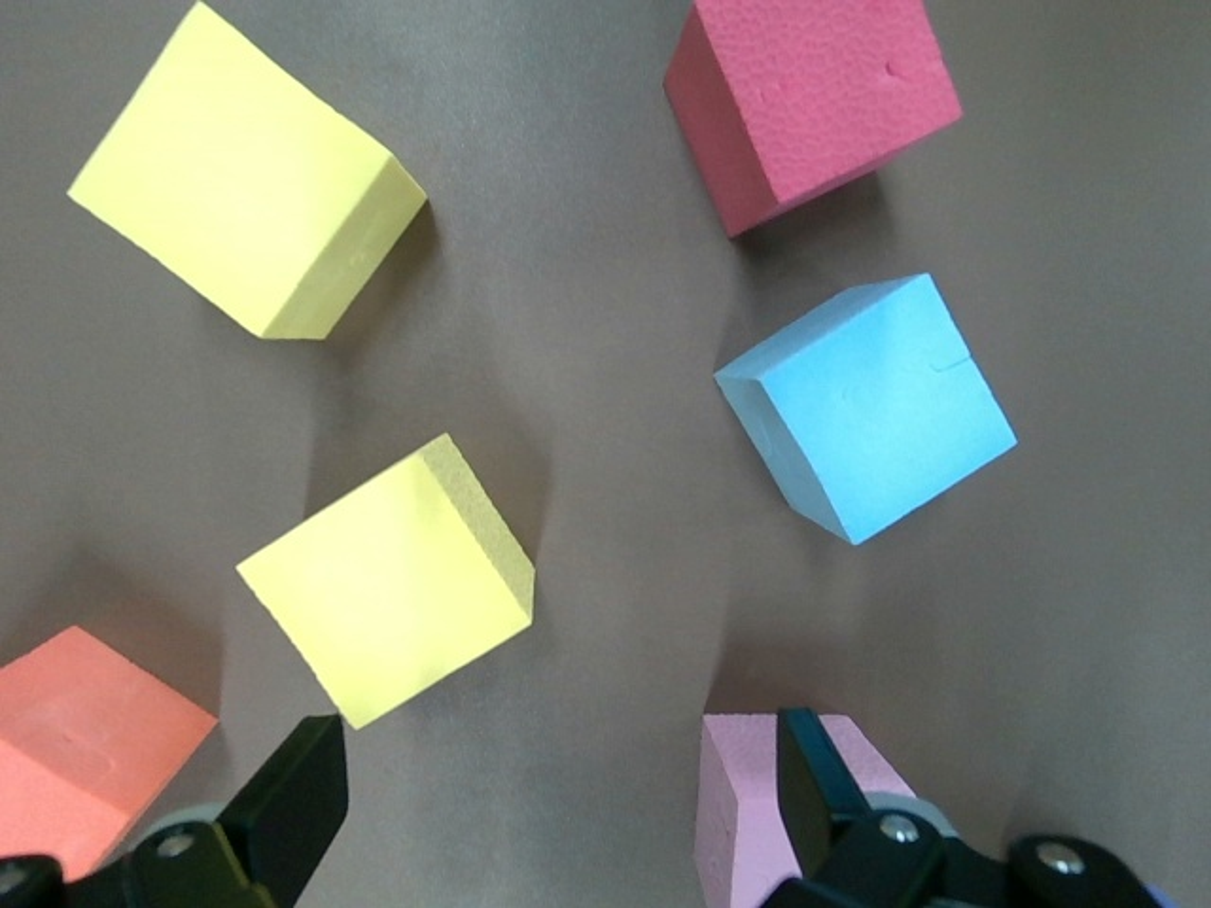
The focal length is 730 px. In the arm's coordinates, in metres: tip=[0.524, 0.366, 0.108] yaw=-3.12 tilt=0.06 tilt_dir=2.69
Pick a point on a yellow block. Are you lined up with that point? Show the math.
Yellow block: at (224, 171)
Where the gripper would land: (562, 573)
Gap right in the image ~ -0.087 m
Gap up in the image ~ 0.131 m
Image right, in the arm's axes = (cos(yaw), sin(yaw)) = (cos(-3.12), sin(-3.12)) = (-1.000, -0.022)
Image up, in the arm's axes = (-sin(yaw), cos(yaw)) = (0.022, -1.000)
Move = gap right * image right + gap up * image up = -0.087 * (-1.000, -0.022) + 0.131 * (0.022, -1.000) = (0.090, -0.129) m
New position = tip + move = (0.524, 0.366) + (0.090, -0.129) = (0.614, 0.237) m
Length of the move = sqrt(0.090**2 + (-0.129)**2) = 0.157 m
Lined up (within 0.02 m)? 0.157 >= 0.02, so no
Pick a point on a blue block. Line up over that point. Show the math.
Blue block: at (867, 411)
Where the gripper would land: (562, 573)
Gap right in the image ~ 0.091 m
Gap up in the image ~ 0.065 m
Image right, in the arm's axes = (cos(yaw), sin(yaw)) = (cos(-3.12), sin(-3.12)) = (-1.000, -0.022)
Image up, in the arm's axes = (-sin(yaw), cos(yaw)) = (0.022, -1.000)
Move = gap right * image right + gap up * image up = 0.091 * (-1.000, -0.022) + 0.065 * (0.022, -1.000) = (-0.090, -0.067) m
New position = tip + move = (0.524, 0.366) + (-0.090, -0.067) = (0.434, 0.299) m
Length of the move = sqrt((-0.090)**2 + (-0.067)**2) = 0.112 m
Lined up before moving (within 0.02 m)? 0.112 >= 0.02, so no
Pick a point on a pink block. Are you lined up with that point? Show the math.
Pink block: at (797, 95)
Where the gripper would land: (562, 573)
Gap right in the image ~ 0.068 m
Gap up in the image ~ 0.154 m
Image right, in the arm's axes = (cos(yaw), sin(yaw)) = (cos(-3.12), sin(-3.12)) = (-1.000, -0.022)
Image up, in the arm's axes = (-sin(yaw), cos(yaw)) = (0.022, -1.000)
Move = gap right * image right + gap up * image up = 0.068 * (-1.000, -0.022) + 0.154 * (0.022, -1.000) = (-0.065, -0.155) m
New position = tip + move = (0.524, 0.366) + (-0.065, -0.155) = (0.459, 0.211) m
Length of the move = sqrt((-0.065)**2 + (-0.155)**2) = 0.168 m
Lined up (within 0.02 m)? 0.168 >= 0.02, so no
